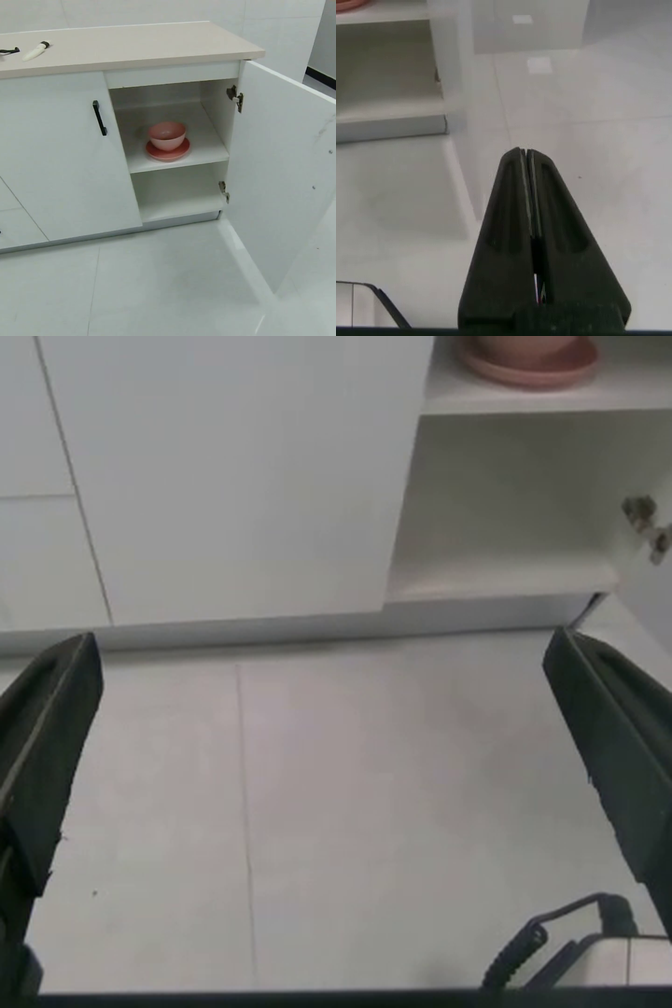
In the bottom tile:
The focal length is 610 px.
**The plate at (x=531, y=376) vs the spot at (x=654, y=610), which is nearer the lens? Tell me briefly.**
The plate at (x=531, y=376), by the look of it.

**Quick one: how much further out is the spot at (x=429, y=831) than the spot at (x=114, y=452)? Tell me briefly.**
16.1 centimeters behind.

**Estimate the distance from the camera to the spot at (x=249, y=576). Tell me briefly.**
Somewhere near 82.9 centimeters.

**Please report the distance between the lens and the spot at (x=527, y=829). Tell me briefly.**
That's 84.4 centimeters.

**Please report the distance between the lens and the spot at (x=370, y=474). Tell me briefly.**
The camera is 75.1 centimeters from the spot at (x=370, y=474).

